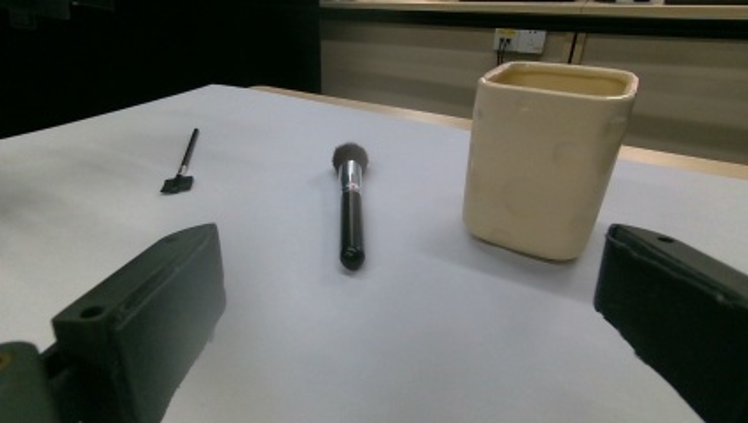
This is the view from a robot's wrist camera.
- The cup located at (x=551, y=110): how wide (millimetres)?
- 78 mm.
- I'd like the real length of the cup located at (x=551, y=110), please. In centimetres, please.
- 13.0 cm.
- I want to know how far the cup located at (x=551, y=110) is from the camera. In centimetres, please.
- 20.1 cm.
